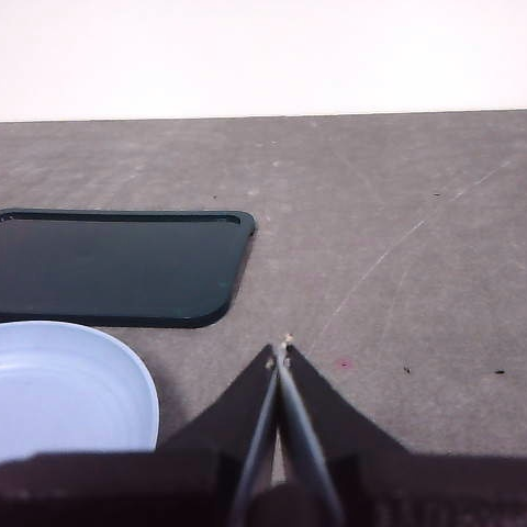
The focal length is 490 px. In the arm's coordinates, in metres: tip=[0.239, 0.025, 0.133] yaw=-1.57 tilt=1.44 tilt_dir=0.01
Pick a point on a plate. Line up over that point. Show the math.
Plate: pixel (19, 407)
Going straight down, the gripper lands: below the image
Gap right in the image ≈ -0.152 m
Gap up in the image ≈ 0.117 m
Image right, in the arm's axes = (cos(yaw), sin(yaw)) = (cos(-1.57), sin(-1.57)) = (0.001, -1.000)
Image up, in the arm's axes = (-sin(yaw), cos(yaw)) = (1.000, 0.001)
Move = gap right * image right + gap up * image up = -0.152 * (0.001, -1.000) + 0.117 * (1.000, 0.001) = (0.117, 0.152) m
New position = tip + move = (0.239, 0.025) + (0.117, 0.152) = (0.356, 0.177) m
Length of the move = sqrt(0.117^2 + 0.152^2) = 0.192 m
Lined up already (within 0.02 m)? 0.192 >= 0.02, so no
